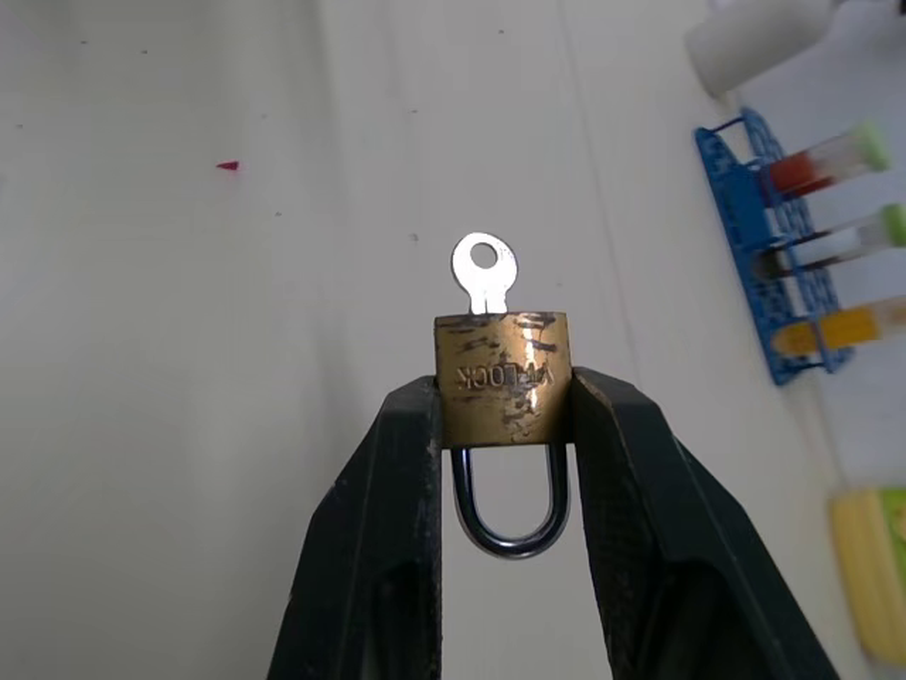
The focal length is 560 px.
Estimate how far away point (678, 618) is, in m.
0.062
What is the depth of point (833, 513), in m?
0.545
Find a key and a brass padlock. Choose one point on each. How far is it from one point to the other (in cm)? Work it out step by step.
Key: at (484, 276), depth ≈ 10.5 cm
Brass padlock: at (501, 374), depth ≈ 9.4 cm
Gap across the image ≈ 1.8 cm
Depth gap = 10.5 - 9.4 = 1.1 cm
Total distance = √(gap across the image² + depth gap²) = √(1.8² + 1.1²) = 2.1 cm
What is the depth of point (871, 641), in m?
0.510
